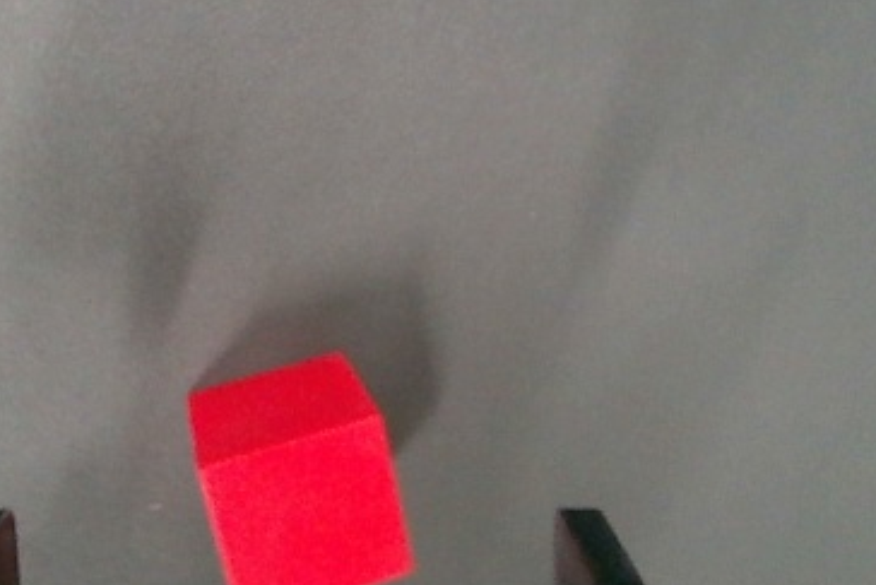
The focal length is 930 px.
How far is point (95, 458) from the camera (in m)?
0.201
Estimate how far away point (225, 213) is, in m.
0.196
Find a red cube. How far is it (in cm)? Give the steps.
Location: (292, 453)
Edge pixels: (207, 511), (391, 462)
Apparent size = sqrt((391 - 207)**2 + (511 - 462)**2) = 190 px
Physical size ~ 3.5 cm
Distance = focal length * physical size / apparent size = 930 * 3.5 / 190 = 17.1 cm
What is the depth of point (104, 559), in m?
0.205
